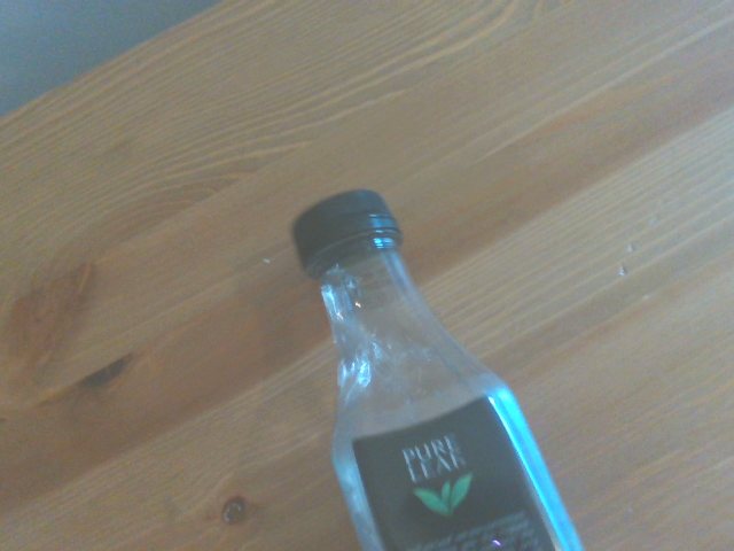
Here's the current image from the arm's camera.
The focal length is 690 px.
Prompt: At which pixel can you see a smooth printed label, and how far away, in m?
Response: (442, 483), 0.22 meters

Prompt: Camera distance of the point at (217, 253)? No need to be exact.
Response: 0.31 meters

